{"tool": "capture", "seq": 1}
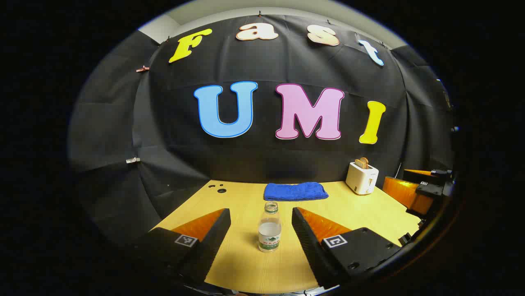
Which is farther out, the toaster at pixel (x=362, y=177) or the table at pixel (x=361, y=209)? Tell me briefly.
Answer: The toaster is further away.
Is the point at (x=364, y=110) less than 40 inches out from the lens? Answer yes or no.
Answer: yes
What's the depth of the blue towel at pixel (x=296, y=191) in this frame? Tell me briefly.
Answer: Maybe 26.0 inches.
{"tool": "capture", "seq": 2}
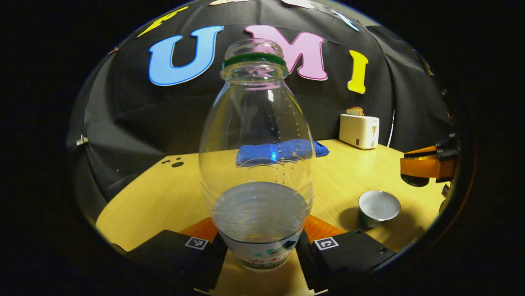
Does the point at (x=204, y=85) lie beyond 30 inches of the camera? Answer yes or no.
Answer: no
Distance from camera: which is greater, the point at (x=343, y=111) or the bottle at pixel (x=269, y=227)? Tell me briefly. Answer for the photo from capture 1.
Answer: The point at (x=343, y=111) is the more distant one.
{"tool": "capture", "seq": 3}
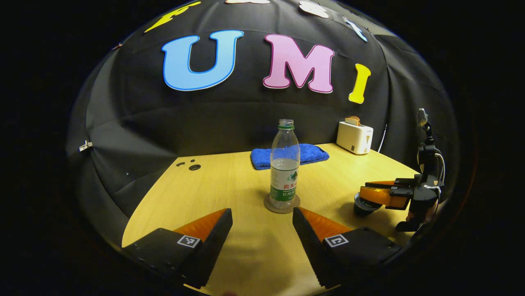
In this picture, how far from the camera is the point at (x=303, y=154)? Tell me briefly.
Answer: The depth is 21.7 inches.
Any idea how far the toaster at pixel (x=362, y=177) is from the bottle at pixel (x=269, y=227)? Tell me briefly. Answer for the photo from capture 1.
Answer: Approximately 24.0 inches.
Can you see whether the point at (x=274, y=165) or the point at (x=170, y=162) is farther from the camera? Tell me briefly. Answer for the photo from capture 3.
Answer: Farther: the point at (x=170, y=162)
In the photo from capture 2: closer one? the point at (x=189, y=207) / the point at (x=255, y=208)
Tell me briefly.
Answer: Looks like the point at (x=255, y=208).
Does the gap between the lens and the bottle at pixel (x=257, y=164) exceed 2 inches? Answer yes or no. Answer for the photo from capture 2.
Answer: yes
